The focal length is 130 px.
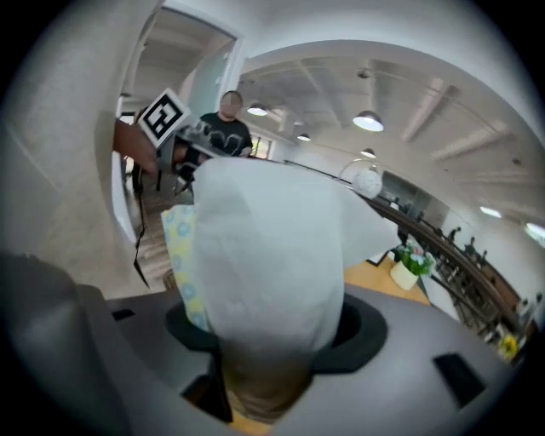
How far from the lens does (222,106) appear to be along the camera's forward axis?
80.6cm

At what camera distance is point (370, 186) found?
44.6 cm

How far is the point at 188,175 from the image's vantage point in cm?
18.5

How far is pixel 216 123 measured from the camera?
87.2 cm

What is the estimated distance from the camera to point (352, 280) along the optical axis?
0.383 meters

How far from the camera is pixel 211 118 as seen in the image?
2.807 ft

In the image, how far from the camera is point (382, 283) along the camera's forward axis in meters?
0.385

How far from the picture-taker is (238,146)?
3.337 ft
